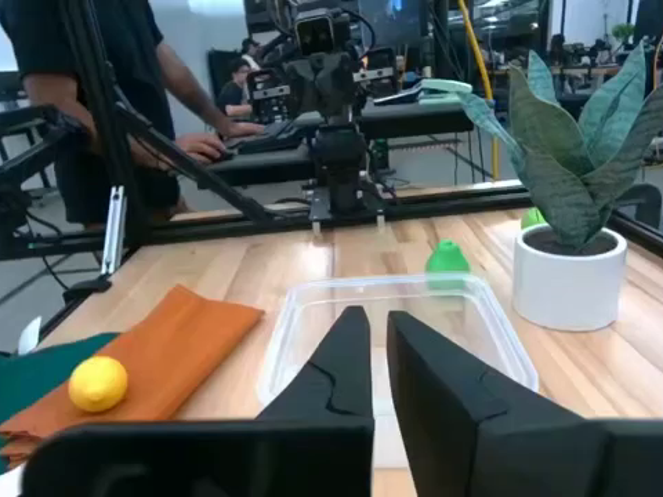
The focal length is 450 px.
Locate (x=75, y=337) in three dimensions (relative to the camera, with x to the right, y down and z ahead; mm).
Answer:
(-285, 99, 493)

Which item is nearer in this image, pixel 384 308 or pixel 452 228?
pixel 384 308

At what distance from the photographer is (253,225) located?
766mm

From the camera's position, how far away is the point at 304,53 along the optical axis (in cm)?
55.8

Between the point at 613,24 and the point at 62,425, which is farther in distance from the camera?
the point at 613,24

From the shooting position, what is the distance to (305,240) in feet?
2.355

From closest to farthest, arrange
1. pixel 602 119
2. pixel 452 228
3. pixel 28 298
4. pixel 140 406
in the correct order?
pixel 140 406 → pixel 602 119 → pixel 452 228 → pixel 28 298

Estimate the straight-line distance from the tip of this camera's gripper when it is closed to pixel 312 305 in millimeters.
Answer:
293

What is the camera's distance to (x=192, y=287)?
58.9 centimetres

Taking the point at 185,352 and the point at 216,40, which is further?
the point at 216,40

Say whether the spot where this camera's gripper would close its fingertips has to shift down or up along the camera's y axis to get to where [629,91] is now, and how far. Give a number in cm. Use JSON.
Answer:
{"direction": "up", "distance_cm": 15.7}

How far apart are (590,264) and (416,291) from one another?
149mm

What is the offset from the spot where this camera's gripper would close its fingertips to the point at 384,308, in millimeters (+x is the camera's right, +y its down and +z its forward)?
(38, 35, 296)

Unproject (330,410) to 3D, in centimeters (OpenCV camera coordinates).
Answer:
(0.0, 2.2, 6.0)

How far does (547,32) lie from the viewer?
14.225ft

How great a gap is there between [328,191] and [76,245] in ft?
1.470

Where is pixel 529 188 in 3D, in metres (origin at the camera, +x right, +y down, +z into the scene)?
(0.173, -0.052, 0.393)

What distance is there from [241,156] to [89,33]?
0.508 metres

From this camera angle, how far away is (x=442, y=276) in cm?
39.3

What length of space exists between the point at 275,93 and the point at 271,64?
0.035 metres

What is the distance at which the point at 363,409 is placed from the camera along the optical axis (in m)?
0.061

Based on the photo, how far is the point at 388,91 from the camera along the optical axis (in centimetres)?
57.4

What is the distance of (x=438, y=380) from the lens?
7.0cm

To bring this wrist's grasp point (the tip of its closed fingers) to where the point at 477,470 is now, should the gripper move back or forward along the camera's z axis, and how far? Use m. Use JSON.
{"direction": "back", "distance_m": 0.053}

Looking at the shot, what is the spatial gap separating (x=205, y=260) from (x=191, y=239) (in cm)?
11.2

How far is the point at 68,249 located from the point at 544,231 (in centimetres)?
75.0

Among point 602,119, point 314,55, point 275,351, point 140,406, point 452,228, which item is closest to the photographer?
point 275,351
